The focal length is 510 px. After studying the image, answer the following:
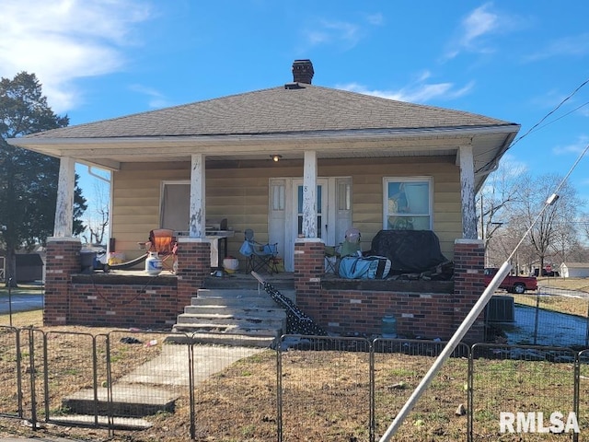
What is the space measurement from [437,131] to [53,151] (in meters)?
7.70

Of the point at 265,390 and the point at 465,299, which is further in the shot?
the point at 465,299

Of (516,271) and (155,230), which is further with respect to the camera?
(516,271)

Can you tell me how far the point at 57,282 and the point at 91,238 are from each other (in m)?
61.2

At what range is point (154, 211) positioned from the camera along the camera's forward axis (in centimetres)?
1238

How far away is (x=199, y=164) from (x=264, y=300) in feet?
9.81

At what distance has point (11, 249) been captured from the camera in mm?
31406

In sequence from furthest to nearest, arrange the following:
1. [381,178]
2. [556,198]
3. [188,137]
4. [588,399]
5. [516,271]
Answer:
1. [516,271]
2. [381,178]
3. [188,137]
4. [588,399]
5. [556,198]

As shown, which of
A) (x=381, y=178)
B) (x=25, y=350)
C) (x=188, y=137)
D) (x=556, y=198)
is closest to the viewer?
(x=556, y=198)

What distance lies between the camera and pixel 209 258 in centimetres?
984

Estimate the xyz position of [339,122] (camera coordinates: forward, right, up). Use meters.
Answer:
(9.47, 0.83, 1.82)

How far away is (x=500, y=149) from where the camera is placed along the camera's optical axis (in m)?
10.0

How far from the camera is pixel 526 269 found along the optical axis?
7475cm

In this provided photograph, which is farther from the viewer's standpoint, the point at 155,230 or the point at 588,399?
the point at 155,230

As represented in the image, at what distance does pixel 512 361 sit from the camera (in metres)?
7.12

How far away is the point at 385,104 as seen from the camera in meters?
10.9

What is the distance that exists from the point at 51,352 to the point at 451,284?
6519mm

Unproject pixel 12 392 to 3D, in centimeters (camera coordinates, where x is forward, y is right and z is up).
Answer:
(578, -320, -195)

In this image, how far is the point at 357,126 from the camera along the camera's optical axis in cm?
910

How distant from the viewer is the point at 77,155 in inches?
410

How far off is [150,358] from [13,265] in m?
29.7

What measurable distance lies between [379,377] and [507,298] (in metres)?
5.88

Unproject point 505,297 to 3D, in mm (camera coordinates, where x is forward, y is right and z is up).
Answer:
(10938, 4531, -1648)
